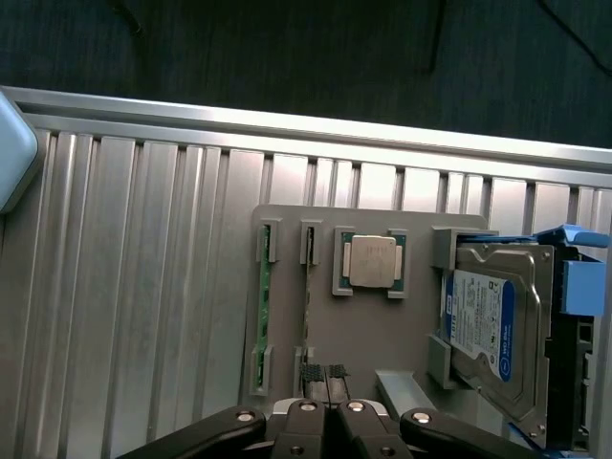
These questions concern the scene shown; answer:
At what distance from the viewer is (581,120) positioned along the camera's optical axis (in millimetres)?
1216

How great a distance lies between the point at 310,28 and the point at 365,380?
1.180 m

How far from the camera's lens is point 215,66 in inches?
46.98

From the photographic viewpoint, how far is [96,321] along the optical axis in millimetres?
335

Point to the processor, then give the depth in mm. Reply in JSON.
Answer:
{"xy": [371, 260], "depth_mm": 318}

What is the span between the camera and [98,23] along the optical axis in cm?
119.7

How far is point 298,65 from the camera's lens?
3.930 feet

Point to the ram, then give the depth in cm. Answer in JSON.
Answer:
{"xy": [265, 306], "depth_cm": 32.1}

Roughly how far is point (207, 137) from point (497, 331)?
277 mm

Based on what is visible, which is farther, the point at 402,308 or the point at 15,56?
the point at 15,56

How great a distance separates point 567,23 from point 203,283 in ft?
4.926

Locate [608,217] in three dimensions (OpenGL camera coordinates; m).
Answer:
(0.277, 0.015, -0.340)

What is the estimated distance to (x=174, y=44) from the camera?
1195 mm

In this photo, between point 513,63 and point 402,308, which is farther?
point 513,63

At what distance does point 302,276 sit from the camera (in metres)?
0.331

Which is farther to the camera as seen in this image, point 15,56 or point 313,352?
point 15,56

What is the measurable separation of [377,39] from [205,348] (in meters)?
1.183

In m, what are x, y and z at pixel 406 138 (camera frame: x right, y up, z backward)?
(0.092, 0.087, -0.340)

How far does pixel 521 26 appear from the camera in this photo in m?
1.225
